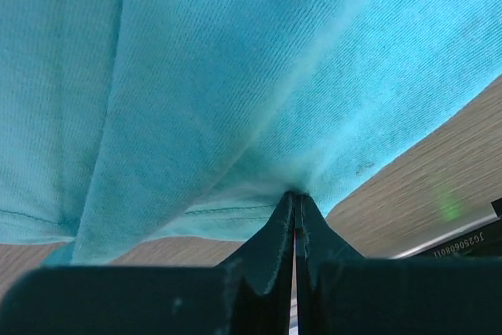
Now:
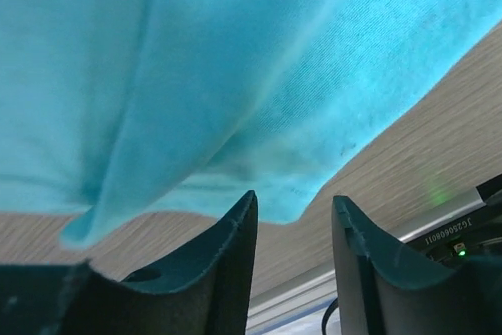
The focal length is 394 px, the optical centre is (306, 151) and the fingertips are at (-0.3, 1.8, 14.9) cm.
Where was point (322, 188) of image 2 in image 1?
[333, 208]
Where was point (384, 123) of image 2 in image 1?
[408, 141]
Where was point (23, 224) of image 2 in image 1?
out of view
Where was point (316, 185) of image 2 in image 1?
[329, 205]
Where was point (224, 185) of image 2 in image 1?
[228, 207]
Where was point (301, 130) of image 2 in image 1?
[314, 151]
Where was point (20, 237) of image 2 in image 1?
out of view
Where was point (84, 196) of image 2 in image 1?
[63, 226]
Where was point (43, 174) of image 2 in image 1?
[12, 205]
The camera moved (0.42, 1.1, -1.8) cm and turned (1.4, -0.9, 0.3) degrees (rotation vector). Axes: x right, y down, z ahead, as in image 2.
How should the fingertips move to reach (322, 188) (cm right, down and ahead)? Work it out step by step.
Same point in image 1: (333, 208)
Lens distortion: small
Without the rotation = (333, 208) rotated by (-1.4, 0.9, -0.3) degrees = (340, 218)
Disparity in y = 218 - 188 = 30 px
Pixels from centre = 218 - 151 = 67 px
Depth = (focal length * move down - pixels from centre * move ahead) / disparity = (394 * 1.1 - 67 * (-1.8)) / 30 = (433.4 - (-120.6)) / 30 = 554 / 30 = 18.5 cm
Right of the camera = (x - centre x) * depth / focal length = (322 - 306) * 18.5 / 394 = 0.8 cm
Down from the camera = (y - centre y) * depth / focal length = (188 - 151) * 18.5 / 394 = 1.7 cm
Offset = (right, down, depth) - fingertips = (0.8, 1.7, 18.5) - (-0.3, 1.8, 14.9) = (1.1, -0.1, 3.6) cm
Would closing now pinch that exact spot? no
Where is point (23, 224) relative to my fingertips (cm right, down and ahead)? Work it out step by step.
Same point in image 1: out of view, so can't triangulate
Depth by eye: about 16.0 cm
Right of the camera = (x - centre x) * depth / focal length = (23 - 306) * 16.0 / 394 = -11.5 cm
Down from the camera = (y - centre y) * depth / focal length = (224 - 151) * 16.0 / 394 = 3.0 cm
Offset = (right, down, depth) - fingertips = (-11.5, 3.0, 16.0) - (-0.3, 1.8, 14.9) = (-11.2, 1.2, 1.1) cm
Would closing now pinch that exact spot? no
